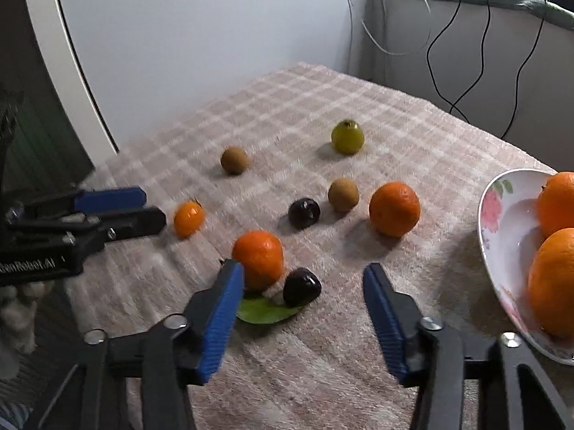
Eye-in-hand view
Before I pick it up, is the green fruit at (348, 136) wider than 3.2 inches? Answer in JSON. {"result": false}
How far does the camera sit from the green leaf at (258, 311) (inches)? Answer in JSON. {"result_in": 6}
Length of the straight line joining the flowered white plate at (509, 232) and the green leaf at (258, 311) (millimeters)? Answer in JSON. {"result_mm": 198}
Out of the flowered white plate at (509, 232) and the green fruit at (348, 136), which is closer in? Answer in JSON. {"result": "flowered white plate"}
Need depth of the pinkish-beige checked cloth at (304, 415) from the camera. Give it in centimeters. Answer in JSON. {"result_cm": 12}
